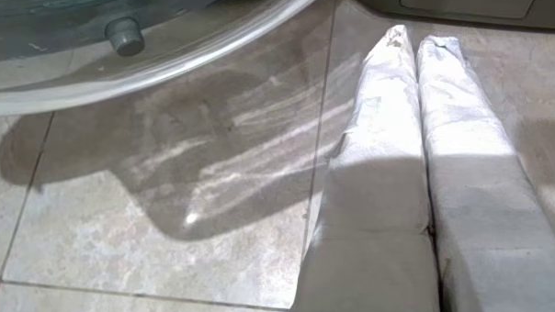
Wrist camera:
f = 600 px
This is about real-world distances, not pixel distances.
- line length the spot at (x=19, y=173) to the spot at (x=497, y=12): 623 millimetres
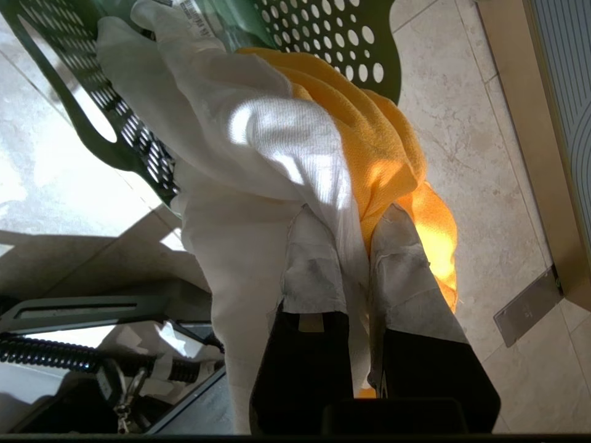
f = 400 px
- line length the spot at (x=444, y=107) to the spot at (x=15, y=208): 771 millimetres
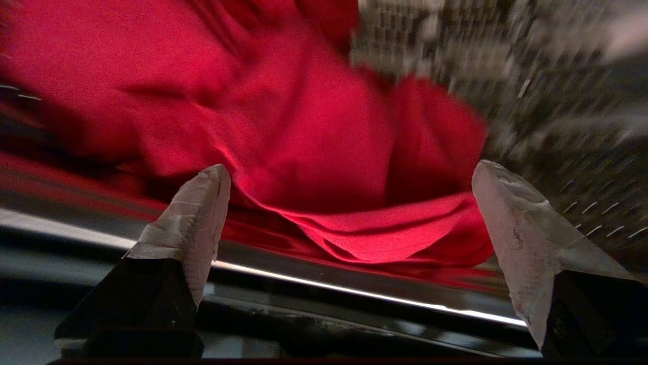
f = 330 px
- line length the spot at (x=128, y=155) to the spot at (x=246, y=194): 72 millimetres
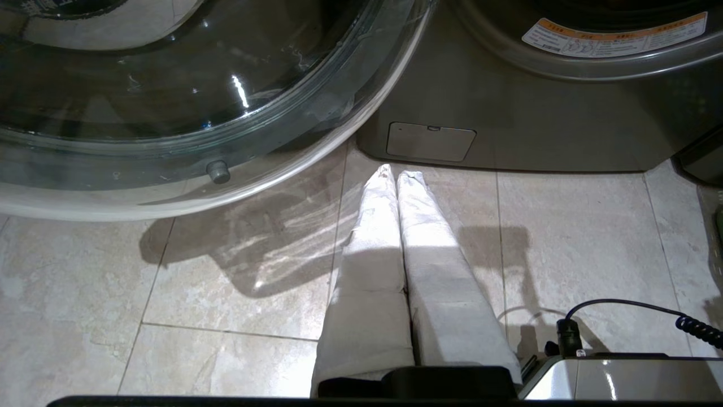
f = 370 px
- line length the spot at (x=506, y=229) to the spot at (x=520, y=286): 120 millimetres
